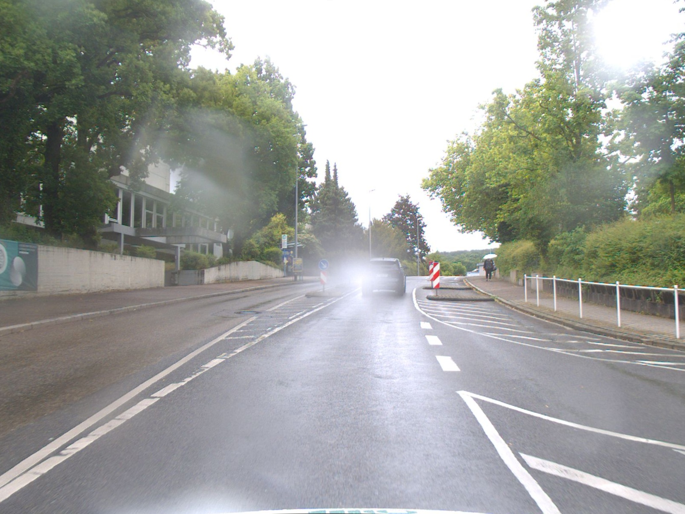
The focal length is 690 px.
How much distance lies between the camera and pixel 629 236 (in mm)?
21077

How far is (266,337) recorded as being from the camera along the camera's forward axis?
1336 cm

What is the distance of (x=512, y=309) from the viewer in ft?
74.7

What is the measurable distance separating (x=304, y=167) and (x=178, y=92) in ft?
107

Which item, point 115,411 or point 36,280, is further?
point 36,280

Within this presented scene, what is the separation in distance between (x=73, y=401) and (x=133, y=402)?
0.62 meters

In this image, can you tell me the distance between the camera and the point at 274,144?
1695 inches

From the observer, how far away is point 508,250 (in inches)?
1899

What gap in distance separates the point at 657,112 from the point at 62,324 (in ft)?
56.2

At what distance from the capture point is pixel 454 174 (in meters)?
56.8

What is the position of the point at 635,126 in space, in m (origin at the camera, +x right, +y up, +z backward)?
(8.66, 3.67, -20.58)

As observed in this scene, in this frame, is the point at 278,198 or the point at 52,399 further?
the point at 278,198

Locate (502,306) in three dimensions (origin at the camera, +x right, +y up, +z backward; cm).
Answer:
(546, -163, -2378)

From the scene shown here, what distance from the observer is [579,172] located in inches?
1139

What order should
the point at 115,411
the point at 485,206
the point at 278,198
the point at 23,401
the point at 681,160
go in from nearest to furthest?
1. the point at 115,411
2. the point at 23,401
3. the point at 681,160
4. the point at 278,198
5. the point at 485,206

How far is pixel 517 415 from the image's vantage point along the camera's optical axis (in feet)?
23.2

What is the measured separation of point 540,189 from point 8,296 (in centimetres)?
1996

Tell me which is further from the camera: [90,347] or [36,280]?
[36,280]

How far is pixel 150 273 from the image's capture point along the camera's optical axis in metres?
30.8

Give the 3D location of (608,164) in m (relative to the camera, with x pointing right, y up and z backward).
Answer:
(11.08, 3.70, -29.09)

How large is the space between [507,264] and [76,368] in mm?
37954

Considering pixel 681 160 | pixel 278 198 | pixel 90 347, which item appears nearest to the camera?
pixel 90 347

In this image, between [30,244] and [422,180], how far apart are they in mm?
44276
